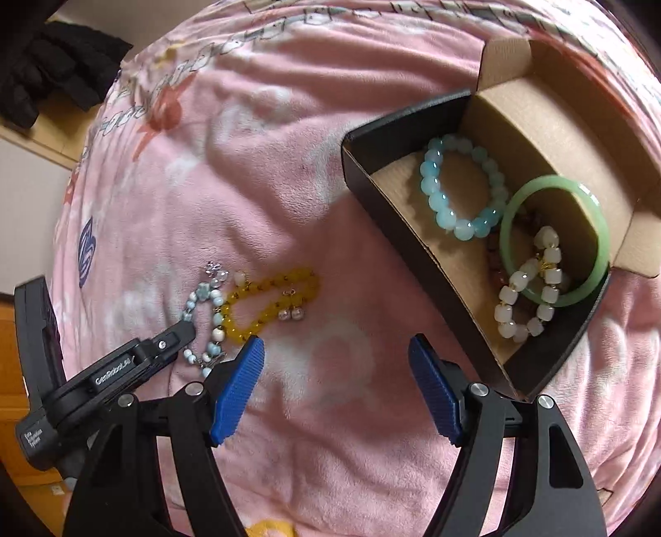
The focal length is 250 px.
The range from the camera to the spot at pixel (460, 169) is 13.8 cm.
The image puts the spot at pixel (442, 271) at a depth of 9.4 cm.
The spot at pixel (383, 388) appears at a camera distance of 13.3 cm.
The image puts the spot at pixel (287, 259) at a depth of 16.3 cm.
